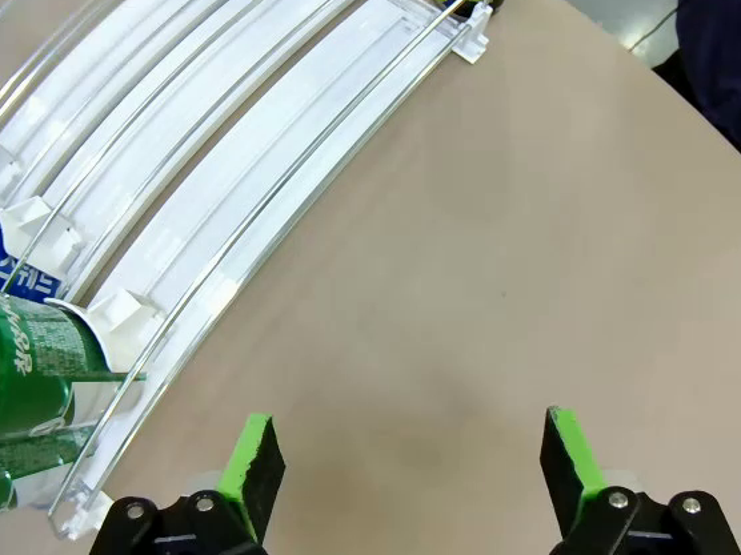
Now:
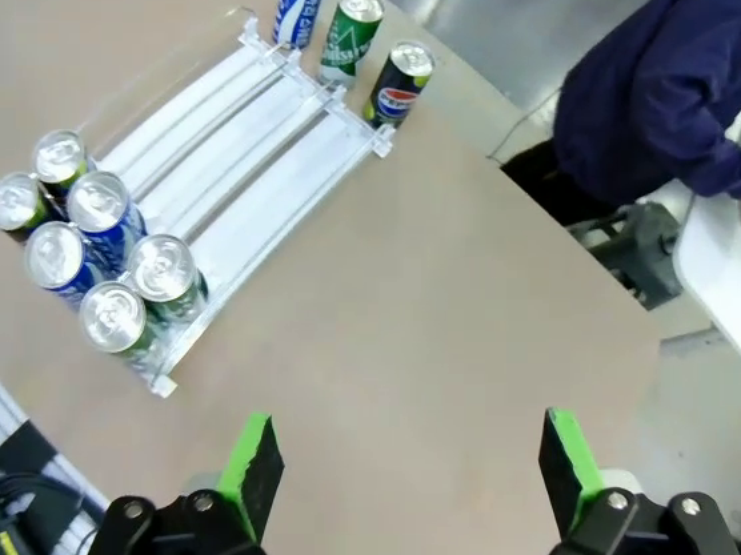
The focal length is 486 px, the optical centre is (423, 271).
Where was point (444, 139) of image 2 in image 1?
[571, 31]
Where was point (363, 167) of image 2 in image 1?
[437, 78]
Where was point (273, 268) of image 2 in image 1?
[277, 281]
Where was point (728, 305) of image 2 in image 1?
out of view
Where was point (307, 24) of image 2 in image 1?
out of view
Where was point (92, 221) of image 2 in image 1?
out of view
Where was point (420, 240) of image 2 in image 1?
[555, 205]
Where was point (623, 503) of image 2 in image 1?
on the gripper
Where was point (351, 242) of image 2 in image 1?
[426, 219]
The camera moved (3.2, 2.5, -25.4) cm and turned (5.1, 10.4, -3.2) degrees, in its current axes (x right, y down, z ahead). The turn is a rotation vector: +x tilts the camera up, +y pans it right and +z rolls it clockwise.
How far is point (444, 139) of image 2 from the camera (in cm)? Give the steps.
In image 1: (571, 31)
Lens distortion: too large to triangulate
Depth by eye: about 60.3 cm
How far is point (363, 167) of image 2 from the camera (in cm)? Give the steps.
In image 1: (437, 78)
Lens distortion: too large to triangulate
Depth by eye: about 55.3 cm
